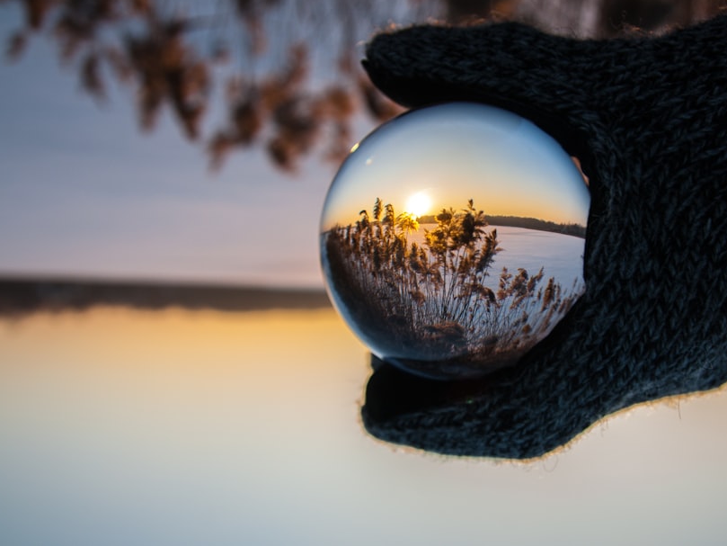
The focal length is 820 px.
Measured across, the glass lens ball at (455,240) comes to 8.0 centimetres.
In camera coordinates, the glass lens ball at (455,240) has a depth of 23.1 centimetres.
